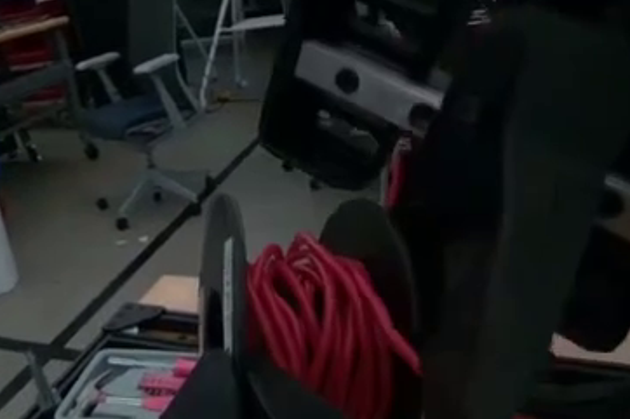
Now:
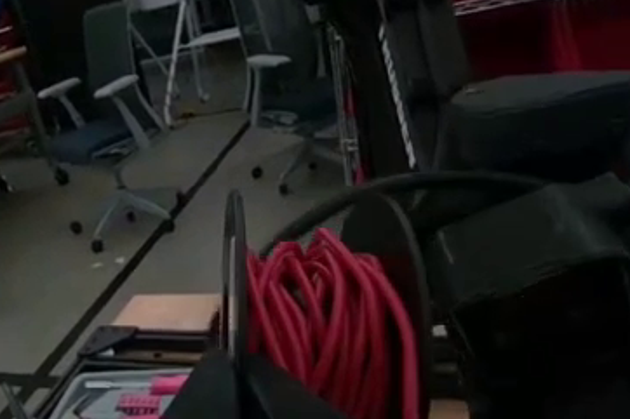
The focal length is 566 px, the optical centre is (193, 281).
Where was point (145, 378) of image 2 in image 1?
[168, 359]
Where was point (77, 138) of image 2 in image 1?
[111, 113]
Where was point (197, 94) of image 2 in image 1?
[235, 80]
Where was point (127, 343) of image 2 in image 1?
[153, 322]
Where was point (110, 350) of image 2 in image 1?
[135, 328]
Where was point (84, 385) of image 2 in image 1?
[107, 360]
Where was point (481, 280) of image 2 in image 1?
moved
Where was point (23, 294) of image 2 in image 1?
[44, 264]
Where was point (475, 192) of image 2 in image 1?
moved
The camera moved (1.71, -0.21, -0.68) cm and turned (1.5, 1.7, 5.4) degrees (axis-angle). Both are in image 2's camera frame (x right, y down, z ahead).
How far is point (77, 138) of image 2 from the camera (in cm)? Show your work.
In image 1: (111, 113)
Lens distortion: small
Without the rotation = (111, 113) rotated by (-1.5, -1.7, -5.4) degrees = (80, 137)
Disparity in x = 80 - 77 = 3 px, too small to triangulate
Depth ≈ 306.2 cm
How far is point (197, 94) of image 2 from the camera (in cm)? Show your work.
In image 1: (235, 80)
Lens distortion: small
Without the rotation = (235, 80) rotated by (-1.5, -1.7, -5.4) degrees = (200, 95)
Disparity in x = 200 - 197 = 3 px, too small to triangulate
Depth ≈ 513.9 cm
